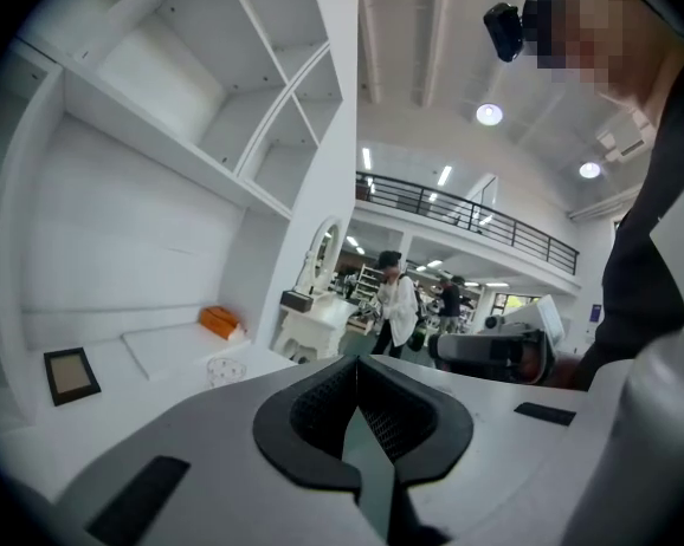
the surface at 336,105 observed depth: 0.629 meters
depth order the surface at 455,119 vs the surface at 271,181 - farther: The surface at 455,119
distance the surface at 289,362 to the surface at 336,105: 1.103 meters
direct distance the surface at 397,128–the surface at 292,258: 4.768 meters
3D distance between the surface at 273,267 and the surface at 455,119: 5.658 meters
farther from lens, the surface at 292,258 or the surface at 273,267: The surface at 292,258
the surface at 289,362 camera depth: 0.628 meters
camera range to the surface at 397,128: 3.755 meters
